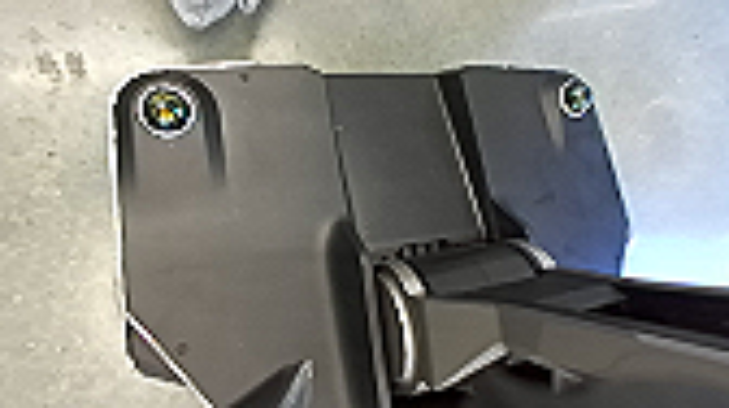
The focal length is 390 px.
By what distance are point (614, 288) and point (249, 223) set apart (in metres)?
0.335

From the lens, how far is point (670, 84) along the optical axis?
3.660 feet

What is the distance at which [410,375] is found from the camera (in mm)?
359

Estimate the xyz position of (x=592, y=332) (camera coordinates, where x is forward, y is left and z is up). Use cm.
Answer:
(21.8, -12.6, -7.1)

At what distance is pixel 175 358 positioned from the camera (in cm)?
36.9

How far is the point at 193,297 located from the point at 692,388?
1.240 feet

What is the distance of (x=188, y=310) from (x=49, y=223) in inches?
15.83

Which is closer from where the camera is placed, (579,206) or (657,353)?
(657,353)

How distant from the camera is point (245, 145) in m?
0.425

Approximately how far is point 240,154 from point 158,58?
0.393 meters

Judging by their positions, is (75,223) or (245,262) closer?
(245,262)

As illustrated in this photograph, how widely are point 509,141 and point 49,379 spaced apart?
76.9cm

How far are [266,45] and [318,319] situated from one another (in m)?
0.550

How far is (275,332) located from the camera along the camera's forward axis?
39.3cm

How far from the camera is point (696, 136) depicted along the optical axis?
113.3 cm

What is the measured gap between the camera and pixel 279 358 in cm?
39.0

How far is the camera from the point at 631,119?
1057mm

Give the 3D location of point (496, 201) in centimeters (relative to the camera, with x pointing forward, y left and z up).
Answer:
(51.0, -17.1, 0.3)

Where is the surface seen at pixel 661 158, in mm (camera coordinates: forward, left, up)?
(1084, -818, 125)

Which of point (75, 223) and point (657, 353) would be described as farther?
point (75, 223)

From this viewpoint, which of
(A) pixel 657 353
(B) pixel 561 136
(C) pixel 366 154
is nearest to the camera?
(A) pixel 657 353

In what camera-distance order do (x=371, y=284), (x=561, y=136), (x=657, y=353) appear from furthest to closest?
(x=561, y=136), (x=371, y=284), (x=657, y=353)

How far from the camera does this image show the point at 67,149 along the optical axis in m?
0.628
